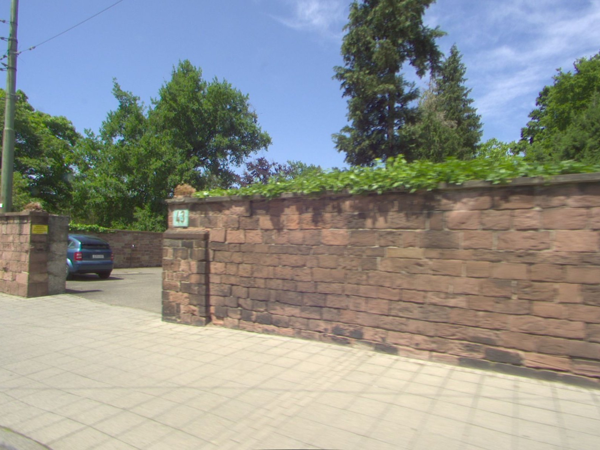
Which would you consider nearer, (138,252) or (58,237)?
(58,237)

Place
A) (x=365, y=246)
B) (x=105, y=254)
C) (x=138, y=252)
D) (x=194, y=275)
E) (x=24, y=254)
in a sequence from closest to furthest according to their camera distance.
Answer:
(x=365, y=246)
(x=194, y=275)
(x=24, y=254)
(x=105, y=254)
(x=138, y=252)

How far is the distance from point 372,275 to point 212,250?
8.90 feet

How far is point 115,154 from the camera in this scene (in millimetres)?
30229

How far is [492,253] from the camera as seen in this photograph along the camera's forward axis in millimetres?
3982

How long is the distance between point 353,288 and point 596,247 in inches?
99.6

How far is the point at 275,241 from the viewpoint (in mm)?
5436

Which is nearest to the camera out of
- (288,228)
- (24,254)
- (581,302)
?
(581,302)

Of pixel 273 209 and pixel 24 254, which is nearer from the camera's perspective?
pixel 273 209

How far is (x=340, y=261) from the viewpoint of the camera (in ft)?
16.0

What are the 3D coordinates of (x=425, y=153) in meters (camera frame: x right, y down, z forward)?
(6.69, -3.64, 19.73)

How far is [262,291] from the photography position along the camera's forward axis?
5.51m

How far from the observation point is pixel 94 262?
498 inches

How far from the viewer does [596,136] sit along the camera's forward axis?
16.3m

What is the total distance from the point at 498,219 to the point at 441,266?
761 mm

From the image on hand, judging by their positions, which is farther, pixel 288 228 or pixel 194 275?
pixel 194 275

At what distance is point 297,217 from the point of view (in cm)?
524

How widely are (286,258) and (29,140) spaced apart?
3253 cm

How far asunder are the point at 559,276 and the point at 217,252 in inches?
179

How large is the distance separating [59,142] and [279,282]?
32.5m

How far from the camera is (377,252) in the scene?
15.1ft

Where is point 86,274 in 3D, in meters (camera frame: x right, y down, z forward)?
(-8.30, 1.87, 14.22)

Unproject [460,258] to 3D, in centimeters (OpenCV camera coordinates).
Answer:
(180, 37, 414)
